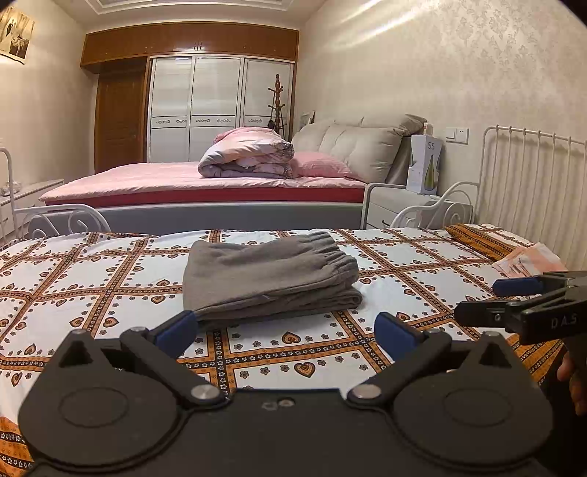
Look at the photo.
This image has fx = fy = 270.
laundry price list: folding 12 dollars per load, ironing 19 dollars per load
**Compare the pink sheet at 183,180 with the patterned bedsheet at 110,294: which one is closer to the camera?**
the patterned bedsheet

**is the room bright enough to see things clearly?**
yes, the room is well lit and things are easy to see.

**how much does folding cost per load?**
folding costs 12 dollars per load.

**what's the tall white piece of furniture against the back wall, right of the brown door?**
a white wardrobe

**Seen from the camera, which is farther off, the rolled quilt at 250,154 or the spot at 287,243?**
the rolled quilt at 250,154

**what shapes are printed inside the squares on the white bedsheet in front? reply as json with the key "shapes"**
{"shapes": "hearts"}

